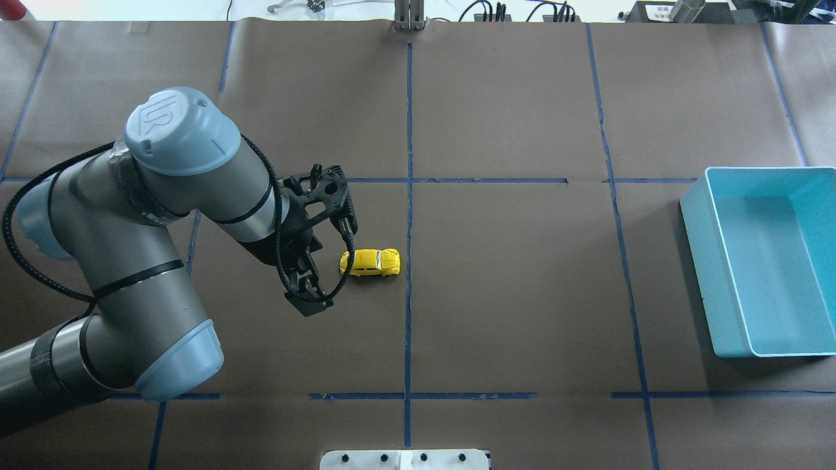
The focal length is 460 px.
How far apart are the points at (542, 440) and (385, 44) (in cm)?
85.5
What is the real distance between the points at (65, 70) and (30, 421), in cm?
89.7
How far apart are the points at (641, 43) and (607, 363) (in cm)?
71.5
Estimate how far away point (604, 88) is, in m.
0.980
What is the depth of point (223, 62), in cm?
99.0
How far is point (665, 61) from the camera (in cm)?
100.3
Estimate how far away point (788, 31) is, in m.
1.035
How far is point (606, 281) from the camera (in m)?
0.828
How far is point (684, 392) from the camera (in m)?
0.764
